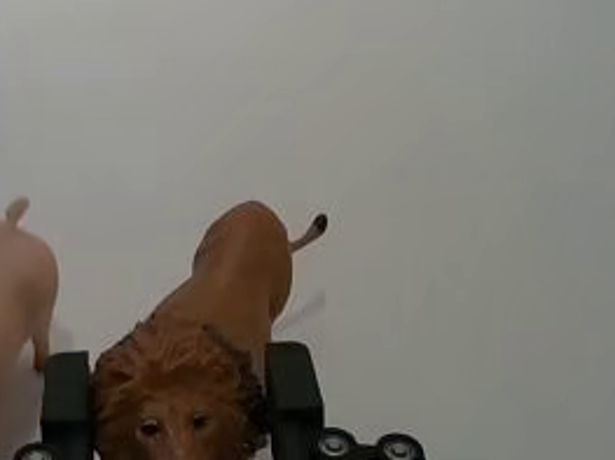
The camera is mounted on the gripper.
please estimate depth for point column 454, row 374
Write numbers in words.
twenty-eight centimetres
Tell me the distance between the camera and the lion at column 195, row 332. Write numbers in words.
seventeen centimetres
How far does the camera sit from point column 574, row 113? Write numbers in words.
thirty-six centimetres
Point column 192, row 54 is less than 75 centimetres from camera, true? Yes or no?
yes
